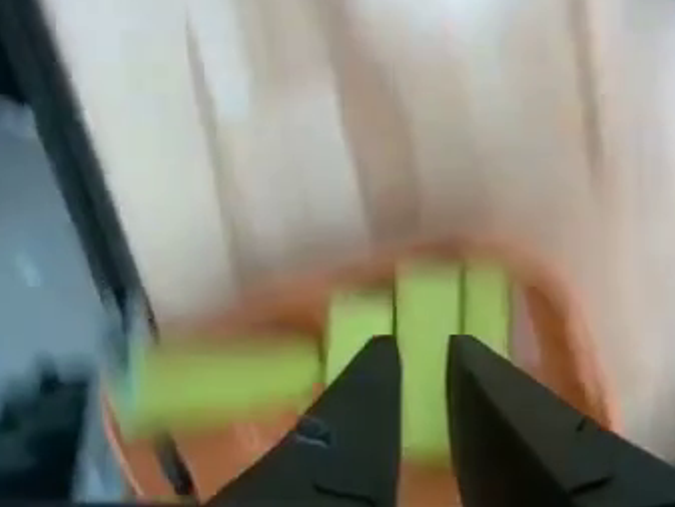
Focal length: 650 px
At what distance from the camera does the point at (77, 69) appear (millimeters)? Digits only.
Answer: 245
At what distance from the camera does the round orange bowl at (567, 373) appear (millimeters)? Digits only.
Answer: 222
At what distance from the camera does the point at (641, 481) appear (millimeters)? Digits only.
Answer: 60
At what distance from the camera does the point at (11, 491) appear (millimeters)? Digits only.
Answer: 361
At what distance from the camera does the point at (503, 391) appear (millimeters)? Digits only.
Answer: 82
At what distance from the camera does the point at (181, 227) appear (millimeters)? Digits only.
Answer: 257
Roughly how far is the round orange bowl at (567, 373) from the point at (103, 277) in the actual scene (millimeters)? Digits only.
Answer: 185
